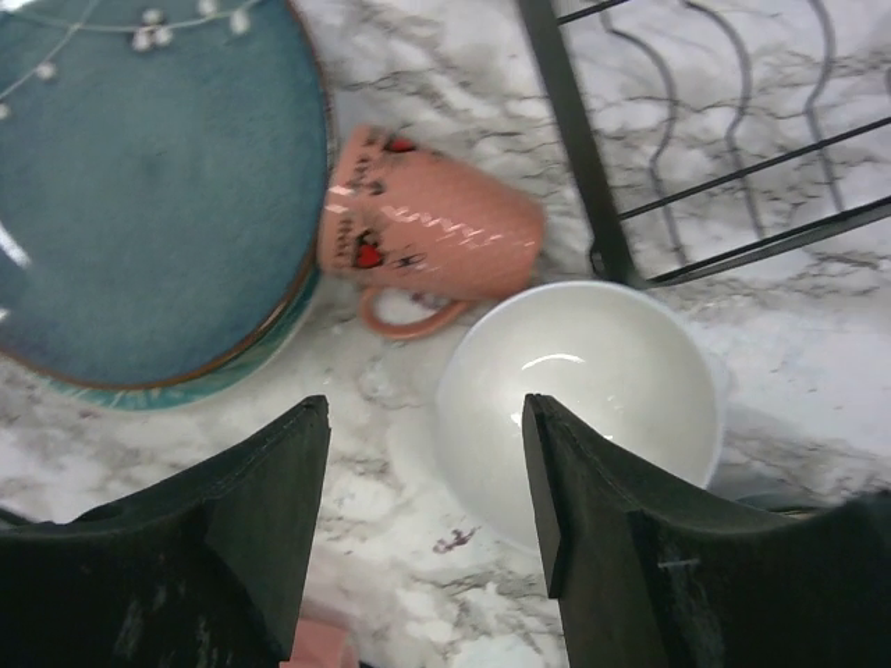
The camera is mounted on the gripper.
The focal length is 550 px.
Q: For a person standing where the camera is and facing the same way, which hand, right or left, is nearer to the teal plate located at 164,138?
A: Left.
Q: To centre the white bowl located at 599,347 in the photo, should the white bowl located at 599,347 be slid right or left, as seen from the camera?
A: Left.
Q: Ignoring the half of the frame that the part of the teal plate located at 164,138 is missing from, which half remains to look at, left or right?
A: Left.
